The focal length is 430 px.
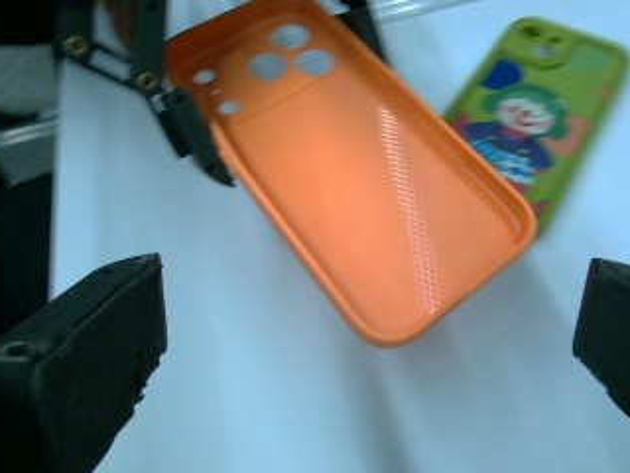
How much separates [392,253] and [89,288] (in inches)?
3.97

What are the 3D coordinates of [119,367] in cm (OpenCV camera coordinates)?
(-3.2, 2.1, 7.0)

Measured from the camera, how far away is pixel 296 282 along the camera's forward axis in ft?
0.685

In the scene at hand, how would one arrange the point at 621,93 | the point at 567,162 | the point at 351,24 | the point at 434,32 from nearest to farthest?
the point at 351,24 → the point at 567,162 → the point at 621,93 → the point at 434,32

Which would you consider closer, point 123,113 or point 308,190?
point 308,190

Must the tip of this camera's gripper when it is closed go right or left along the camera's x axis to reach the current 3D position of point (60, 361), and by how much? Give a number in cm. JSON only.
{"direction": "left", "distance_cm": 4.5}

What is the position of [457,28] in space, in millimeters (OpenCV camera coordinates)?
(96, -140, 283)

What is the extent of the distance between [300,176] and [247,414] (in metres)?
0.103

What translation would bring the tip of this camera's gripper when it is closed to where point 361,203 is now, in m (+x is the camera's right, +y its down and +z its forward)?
(0.005, -0.018, 0.045)

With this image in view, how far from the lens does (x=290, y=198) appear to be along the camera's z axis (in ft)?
0.522

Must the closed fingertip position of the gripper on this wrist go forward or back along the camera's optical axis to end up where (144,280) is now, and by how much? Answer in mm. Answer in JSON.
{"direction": "back", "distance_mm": 34}

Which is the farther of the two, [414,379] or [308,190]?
[414,379]

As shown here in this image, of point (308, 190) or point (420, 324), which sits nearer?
point (420, 324)

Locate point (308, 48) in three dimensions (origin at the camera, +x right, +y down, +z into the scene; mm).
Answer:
(-3, -83, 188)

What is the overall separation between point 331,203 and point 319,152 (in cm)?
2.3

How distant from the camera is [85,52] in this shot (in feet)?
0.476

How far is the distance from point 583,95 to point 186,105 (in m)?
0.216

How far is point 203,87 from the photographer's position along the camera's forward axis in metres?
0.180

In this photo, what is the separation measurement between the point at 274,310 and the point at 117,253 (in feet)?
0.298

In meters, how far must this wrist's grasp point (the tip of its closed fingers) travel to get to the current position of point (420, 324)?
0.033

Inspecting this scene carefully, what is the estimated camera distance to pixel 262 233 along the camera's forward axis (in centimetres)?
22.3

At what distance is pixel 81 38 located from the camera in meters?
0.145

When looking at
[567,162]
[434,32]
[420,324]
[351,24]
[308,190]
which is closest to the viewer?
[420,324]

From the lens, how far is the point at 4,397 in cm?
5.3

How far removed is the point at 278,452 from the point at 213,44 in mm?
174

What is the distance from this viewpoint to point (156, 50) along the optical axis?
0.482 feet

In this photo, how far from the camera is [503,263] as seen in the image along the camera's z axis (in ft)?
0.453
